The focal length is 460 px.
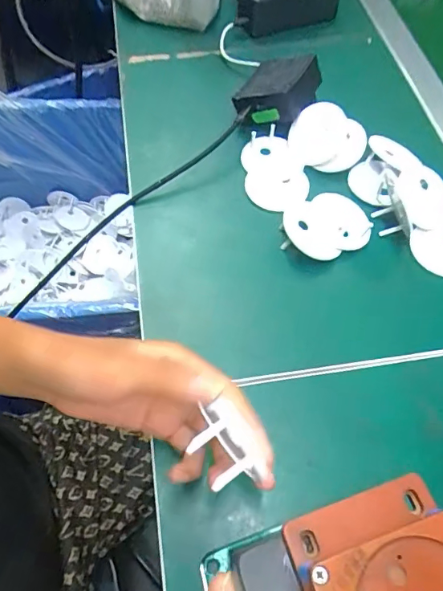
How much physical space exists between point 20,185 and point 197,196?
0.56 m

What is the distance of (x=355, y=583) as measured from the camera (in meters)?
0.21

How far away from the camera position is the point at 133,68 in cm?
56.7

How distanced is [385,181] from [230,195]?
149 millimetres

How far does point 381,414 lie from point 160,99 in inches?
17.85

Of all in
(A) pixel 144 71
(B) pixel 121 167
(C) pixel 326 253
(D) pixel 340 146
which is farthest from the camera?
(B) pixel 121 167

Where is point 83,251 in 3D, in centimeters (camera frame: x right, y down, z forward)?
(-26.7, -8.5, 89.0)

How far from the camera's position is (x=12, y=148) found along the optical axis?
0.78 metres

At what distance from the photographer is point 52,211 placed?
927mm

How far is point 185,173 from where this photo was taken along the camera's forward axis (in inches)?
18.73

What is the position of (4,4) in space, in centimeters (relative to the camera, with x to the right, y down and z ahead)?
(-53.8, -72.0, 113.6)

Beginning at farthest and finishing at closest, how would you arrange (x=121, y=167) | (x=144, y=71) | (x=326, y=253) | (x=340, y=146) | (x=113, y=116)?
(x=121, y=167), (x=113, y=116), (x=144, y=71), (x=340, y=146), (x=326, y=253)

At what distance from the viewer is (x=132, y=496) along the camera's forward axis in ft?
1.65

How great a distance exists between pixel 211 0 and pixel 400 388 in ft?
1.65

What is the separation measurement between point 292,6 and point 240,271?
1.092 ft

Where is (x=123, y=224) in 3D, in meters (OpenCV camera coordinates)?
(-0.190, -0.138, 0.892)

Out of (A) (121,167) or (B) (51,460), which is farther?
(A) (121,167)

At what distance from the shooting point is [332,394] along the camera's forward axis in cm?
40.4

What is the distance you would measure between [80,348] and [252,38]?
1.583 ft

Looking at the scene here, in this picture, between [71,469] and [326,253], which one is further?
[71,469]

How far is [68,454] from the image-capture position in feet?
1.60

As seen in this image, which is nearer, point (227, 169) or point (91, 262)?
point (227, 169)

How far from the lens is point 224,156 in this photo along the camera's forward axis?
1.580 feet
